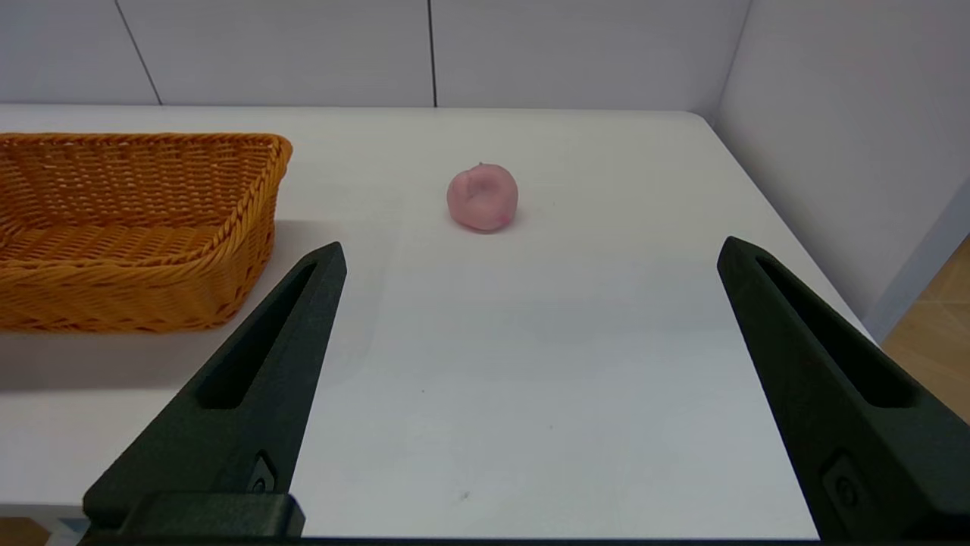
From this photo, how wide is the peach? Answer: about 67 mm
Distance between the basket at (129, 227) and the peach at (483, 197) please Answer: about 334 mm
